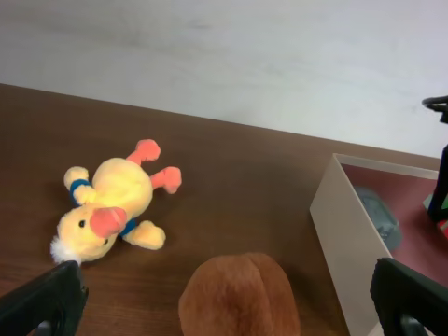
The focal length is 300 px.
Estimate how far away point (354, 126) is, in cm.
64.2
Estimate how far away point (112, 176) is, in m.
0.299
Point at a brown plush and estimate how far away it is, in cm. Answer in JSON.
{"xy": [237, 301], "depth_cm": 18.8}
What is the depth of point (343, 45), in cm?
55.7
